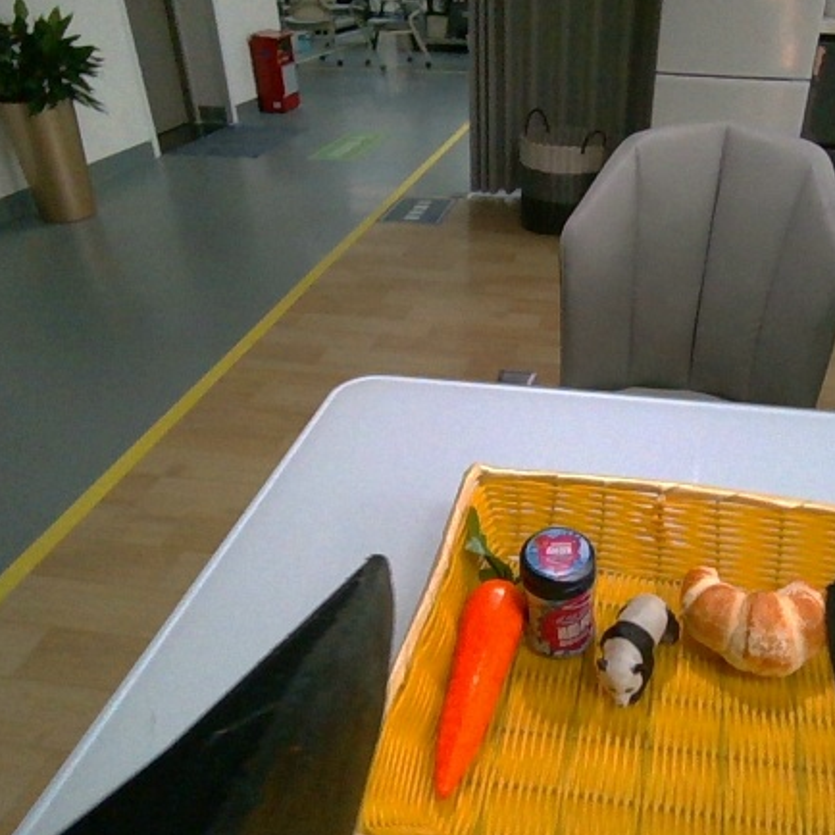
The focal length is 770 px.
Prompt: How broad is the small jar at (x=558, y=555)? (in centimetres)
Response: 4.0 centimetres

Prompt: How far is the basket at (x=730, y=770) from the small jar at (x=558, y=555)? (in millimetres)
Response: 156 millimetres

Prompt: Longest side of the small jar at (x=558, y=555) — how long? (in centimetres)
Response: 8.4 centimetres

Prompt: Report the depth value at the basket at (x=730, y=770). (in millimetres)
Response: 436 millimetres

